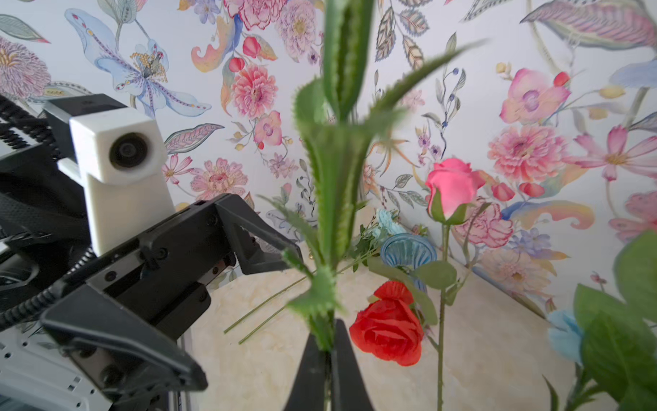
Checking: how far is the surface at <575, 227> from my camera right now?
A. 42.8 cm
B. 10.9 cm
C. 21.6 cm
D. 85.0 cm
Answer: A
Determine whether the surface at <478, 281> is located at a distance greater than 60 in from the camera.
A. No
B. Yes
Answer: A
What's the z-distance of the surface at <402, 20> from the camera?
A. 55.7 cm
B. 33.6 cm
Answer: A
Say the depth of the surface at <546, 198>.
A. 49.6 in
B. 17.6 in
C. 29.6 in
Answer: B
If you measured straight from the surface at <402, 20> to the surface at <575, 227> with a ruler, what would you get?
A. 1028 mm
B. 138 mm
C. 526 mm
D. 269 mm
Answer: C
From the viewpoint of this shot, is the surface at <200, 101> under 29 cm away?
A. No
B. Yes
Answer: A
